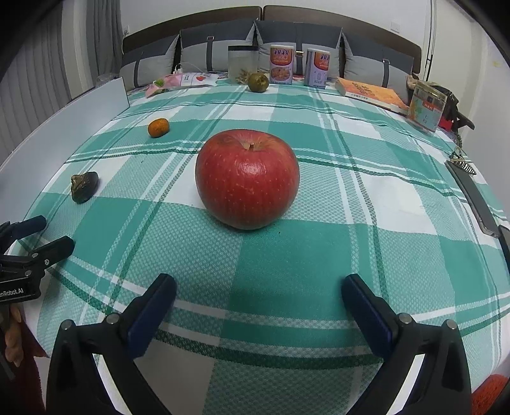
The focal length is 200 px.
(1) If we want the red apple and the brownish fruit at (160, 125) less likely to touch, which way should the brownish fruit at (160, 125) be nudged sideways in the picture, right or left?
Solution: left
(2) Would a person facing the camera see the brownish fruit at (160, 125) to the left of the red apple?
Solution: no
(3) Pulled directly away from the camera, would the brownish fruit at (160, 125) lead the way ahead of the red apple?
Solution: yes
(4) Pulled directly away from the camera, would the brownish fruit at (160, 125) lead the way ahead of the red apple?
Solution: yes
